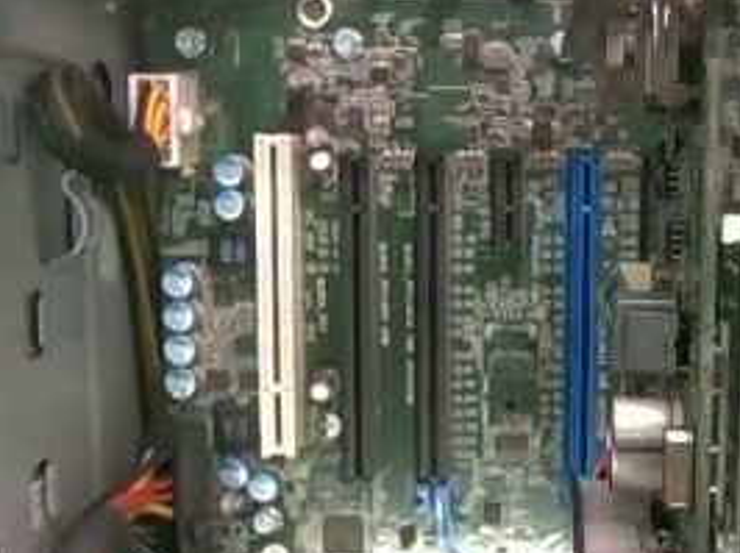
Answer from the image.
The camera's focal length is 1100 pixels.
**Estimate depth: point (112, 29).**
Around 0.302 m.

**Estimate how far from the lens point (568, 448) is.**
It's roughly 0.299 m from the lens.

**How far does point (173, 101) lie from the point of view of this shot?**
Around 0.287 m.

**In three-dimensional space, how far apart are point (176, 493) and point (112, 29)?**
About 0.122 m apart.

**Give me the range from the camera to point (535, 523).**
Depth: 0.306 m.

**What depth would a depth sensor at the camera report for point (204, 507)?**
Roughly 0.310 m from the viewpoint.

